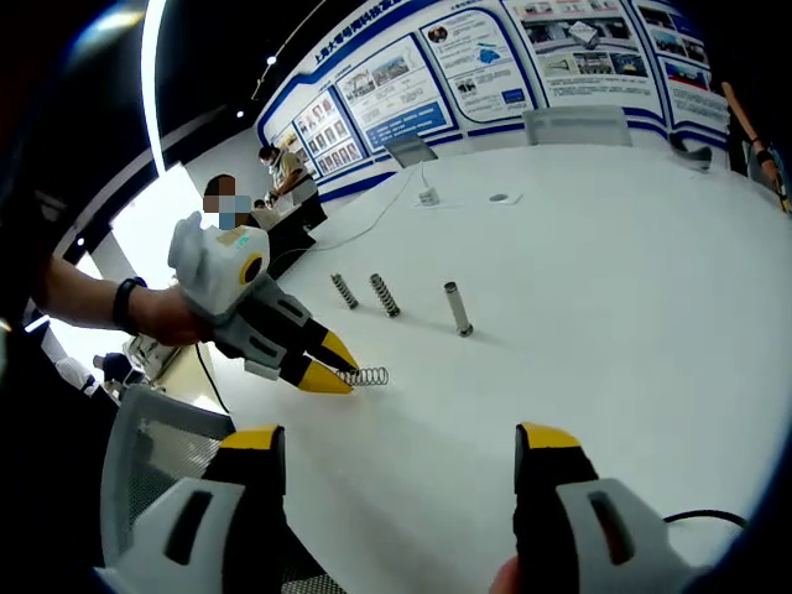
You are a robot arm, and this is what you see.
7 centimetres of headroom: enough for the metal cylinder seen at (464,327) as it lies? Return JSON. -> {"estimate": true}
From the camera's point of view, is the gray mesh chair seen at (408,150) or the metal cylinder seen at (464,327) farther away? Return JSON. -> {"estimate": "gray mesh chair"}
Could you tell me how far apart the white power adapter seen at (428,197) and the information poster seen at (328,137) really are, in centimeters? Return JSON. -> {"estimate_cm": 311.5}
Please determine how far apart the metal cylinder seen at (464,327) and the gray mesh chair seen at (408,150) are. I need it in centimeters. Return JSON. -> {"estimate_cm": 206.3}
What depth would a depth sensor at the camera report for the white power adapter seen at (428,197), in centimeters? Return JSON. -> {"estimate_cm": 54.6}
